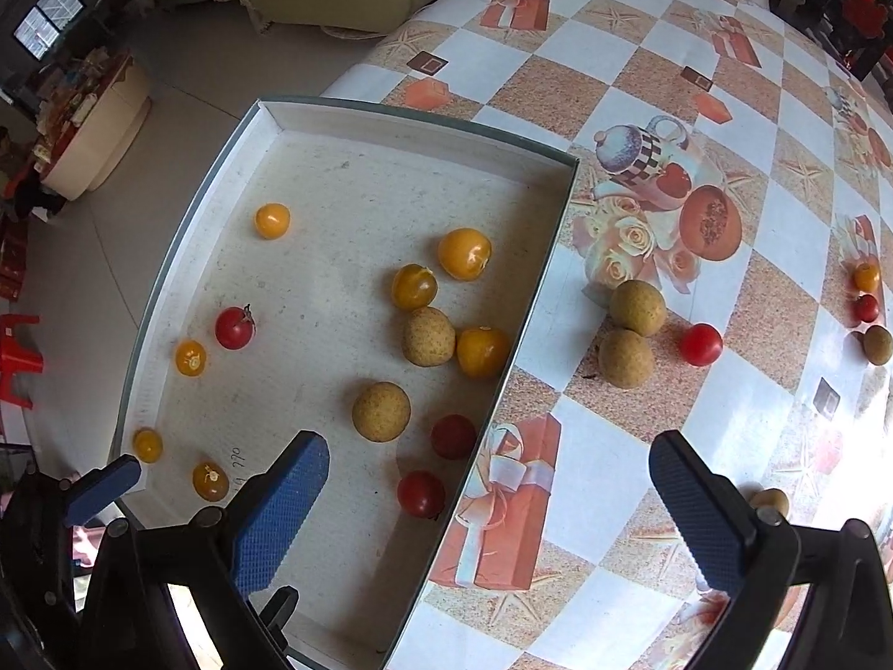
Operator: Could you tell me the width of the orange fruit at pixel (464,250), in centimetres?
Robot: 2.3cm
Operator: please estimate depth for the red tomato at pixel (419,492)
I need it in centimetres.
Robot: 15.3cm
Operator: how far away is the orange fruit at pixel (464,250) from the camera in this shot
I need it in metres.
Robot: 0.170m
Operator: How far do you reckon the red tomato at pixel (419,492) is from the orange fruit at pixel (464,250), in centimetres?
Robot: 10.9cm
